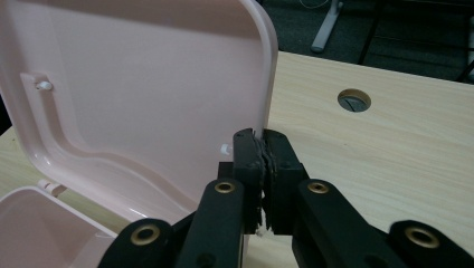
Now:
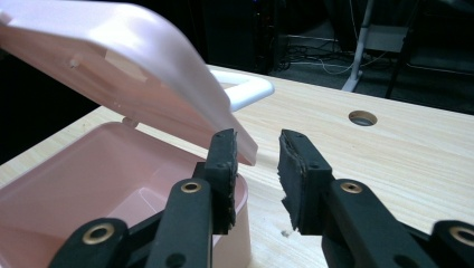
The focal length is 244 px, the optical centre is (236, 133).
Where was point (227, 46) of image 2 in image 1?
out of view
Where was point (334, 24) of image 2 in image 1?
out of view
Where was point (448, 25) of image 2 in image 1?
out of view
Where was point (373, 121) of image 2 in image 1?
[367, 103]
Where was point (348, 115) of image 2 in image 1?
[337, 97]
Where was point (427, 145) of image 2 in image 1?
[429, 135]
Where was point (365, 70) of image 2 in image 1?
[345, 1]
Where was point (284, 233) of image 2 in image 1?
out of view
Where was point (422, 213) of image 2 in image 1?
hidden
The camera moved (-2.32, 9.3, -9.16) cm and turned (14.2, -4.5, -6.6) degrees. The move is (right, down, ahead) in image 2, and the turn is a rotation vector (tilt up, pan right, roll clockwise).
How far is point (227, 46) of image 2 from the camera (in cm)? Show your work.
In image 1: out of view, so can't triangulate
Estimated depth ≈ 177.6 cm
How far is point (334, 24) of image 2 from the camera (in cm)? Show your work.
In image 1: out of view, so can't triangulate
Estimated depth ≈ 194.1 cm
